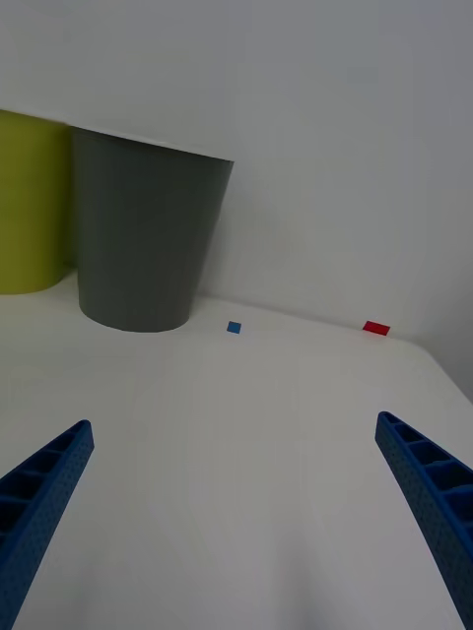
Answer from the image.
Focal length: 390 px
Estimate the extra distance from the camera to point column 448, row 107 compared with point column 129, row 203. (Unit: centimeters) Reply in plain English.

The distance from the camera to point column 448, row 107 exceeds that to point column 129, row 203 by 7.9 cm.

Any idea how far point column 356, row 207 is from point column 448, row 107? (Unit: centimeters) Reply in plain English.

Point column 356, row 207 and point column 448, row 107 sit about 16.9 cm from each other.

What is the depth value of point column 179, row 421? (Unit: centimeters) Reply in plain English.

The distance between the lens and point column 179, row 421 is 36.7 cm.

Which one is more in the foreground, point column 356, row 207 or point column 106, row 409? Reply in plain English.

In the depth comparison of point column 356, row 207 and point column 106, row 409, the closer one is point column 106, row 409.

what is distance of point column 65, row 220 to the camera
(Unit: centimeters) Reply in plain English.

Seen from the camera, point column 65, row 220 lies at a depth of 57.6 cm.

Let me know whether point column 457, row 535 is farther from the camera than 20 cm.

nope

